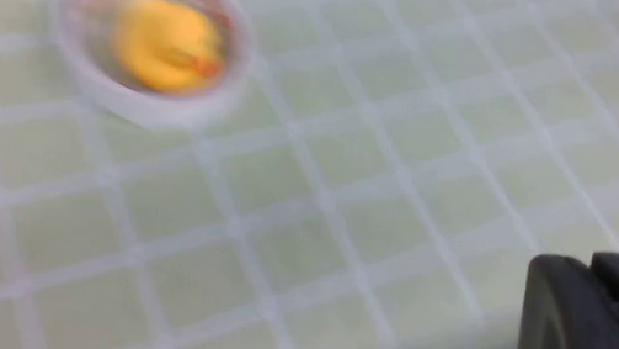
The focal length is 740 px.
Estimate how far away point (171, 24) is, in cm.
34.9
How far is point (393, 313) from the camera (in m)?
0.338
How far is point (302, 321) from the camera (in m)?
0.325
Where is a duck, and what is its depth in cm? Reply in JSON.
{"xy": [164, 46], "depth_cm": 34.9}
